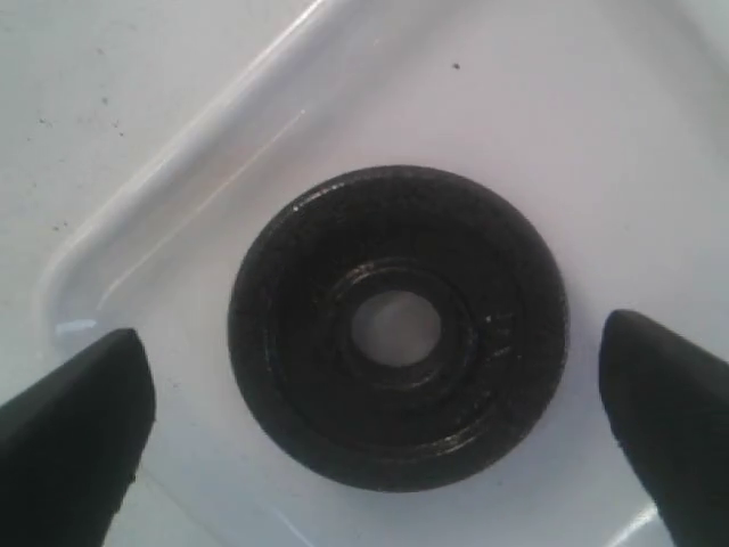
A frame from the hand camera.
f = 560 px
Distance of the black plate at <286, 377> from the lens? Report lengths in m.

0.150 m

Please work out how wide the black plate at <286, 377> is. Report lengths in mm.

89 mm

